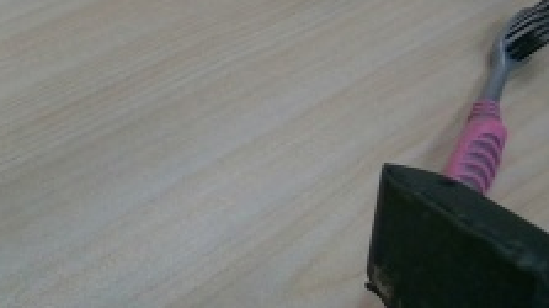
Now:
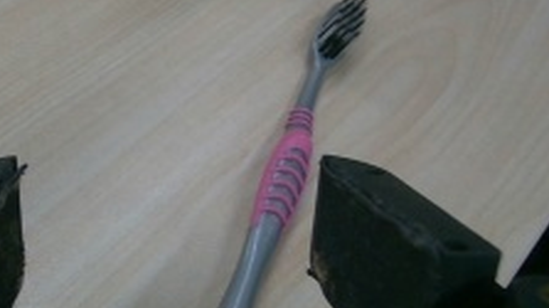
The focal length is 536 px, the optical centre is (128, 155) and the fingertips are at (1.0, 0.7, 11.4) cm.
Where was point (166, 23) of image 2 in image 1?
[339, 4]
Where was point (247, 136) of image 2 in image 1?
[426, 120]
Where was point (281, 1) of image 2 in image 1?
[458, 2]
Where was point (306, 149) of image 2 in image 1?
[500, 137]
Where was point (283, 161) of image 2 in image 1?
[476, 145]
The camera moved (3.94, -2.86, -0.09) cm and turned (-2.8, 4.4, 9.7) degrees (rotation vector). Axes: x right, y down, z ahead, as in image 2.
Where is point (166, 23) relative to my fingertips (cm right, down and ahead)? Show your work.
Match in image 1: (339, 4)
Lens distortion: small
With the camera's turn undone = (339, 4) rotated by (2.8, -4.4, -9.7) degrees = (266, -50)
Parallax in x = 266 − 166 = 100 px
Pixels from centre = 266 − 128 = 138 px
Depth = (focal length × move right − pixels from centre × move ahead) / parallax = (536 × 3.94 − 138 × (-0.09)) / 100 = (2111.84 − (-12.42)) / 100 = 2124.26 / 100 = 21.2 cm
Right of the camera = (x − centre x) × depth / focal length = (166 − 128) × 21.2 / 536 = 1.5 cm
Down from the camera = (y − centre y) × depth / focal length = (23 − 155) × 21.2 / 536 = -5.2 cm
Offset = (right, down, depth) − fingertips = (1.5, -5.2, 21.2) − (1.0, 0.7, 11.4) = (0.5, -5.9, 9.8) cm
Between the fingers? no
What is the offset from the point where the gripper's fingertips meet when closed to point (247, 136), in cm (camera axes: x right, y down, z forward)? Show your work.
Match in image 1: (426, 120)
Lens distortion: small
With the camera's turn undone = (426, 120) rotated by (2.8, -4.4, -9.7) degrees = (364, 51)
Parallax in x = 364 − 247 = 117 px
Pixels from centre = 364 − 128 = 236 px
Depth = (focal length × move right − pixels from centre × move ahead) / parallax = (536 × 3.94 − 236 × (-0.09)) / 117 = (2111.84 − (-21.24)) / 117 = 2133.08 / 117 = 18.2 cm
Right of the camera = (x − centre x) × depth / focal length = (247 − 128) × 18.2 / 536 = 4.0 cm
Down from the camera = (y − centre y) × depth / focal length = (136 − 155) × 18.2 / 536 = -0.6 cm
Offset = (right, down, depth) − fingertips = (4.0, -0.6, 18.2) − (1.0, 0.7, 11.4) = (3.0, -1.3, 6.8) cm
Between the fingers? no
